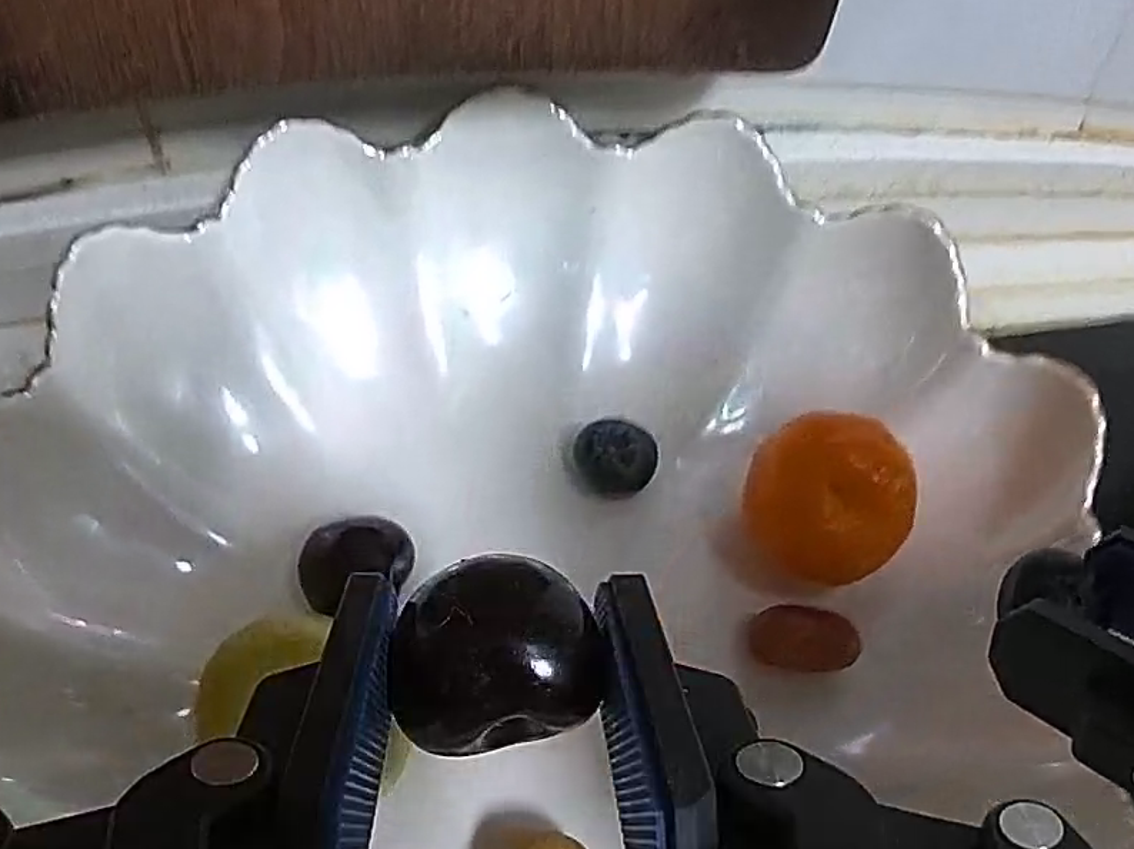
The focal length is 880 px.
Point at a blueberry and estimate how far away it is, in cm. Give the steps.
Position in the image: (614, 457)
Edge pixels: (569, 458), (659, 458)
Size in pixels = 659 - 569 = 90 px
True size ≈ 2.4 cm
Distance = focal length * true size / size in pixels = 880 * 2.4 / 90 = 23.5 cm
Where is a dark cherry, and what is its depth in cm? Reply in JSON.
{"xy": [497, 657], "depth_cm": 10.4}
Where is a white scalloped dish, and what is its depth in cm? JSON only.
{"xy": [447, 321], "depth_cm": 25.1}
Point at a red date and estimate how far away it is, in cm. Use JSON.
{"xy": [803, 638], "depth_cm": 20.1}
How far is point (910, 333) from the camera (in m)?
0.220
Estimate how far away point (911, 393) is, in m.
0.221
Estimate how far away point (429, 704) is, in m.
0.105
